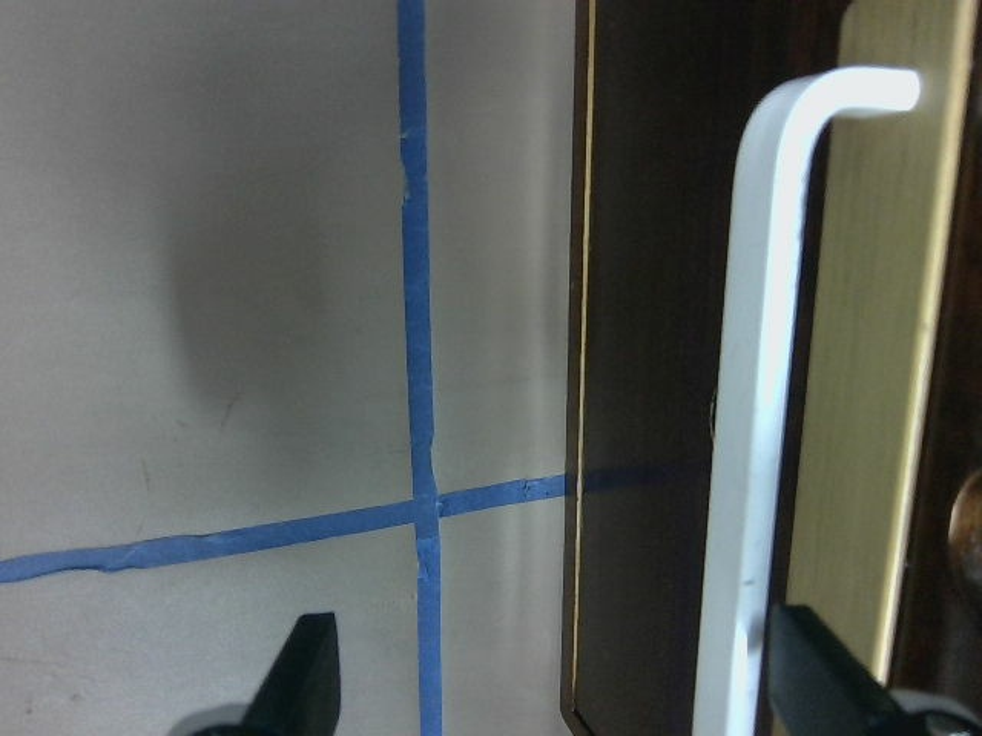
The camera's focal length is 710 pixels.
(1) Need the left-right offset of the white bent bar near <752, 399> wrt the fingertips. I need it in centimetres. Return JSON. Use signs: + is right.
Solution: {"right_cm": 4}
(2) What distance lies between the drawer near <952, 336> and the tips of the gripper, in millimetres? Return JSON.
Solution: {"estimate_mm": 101}
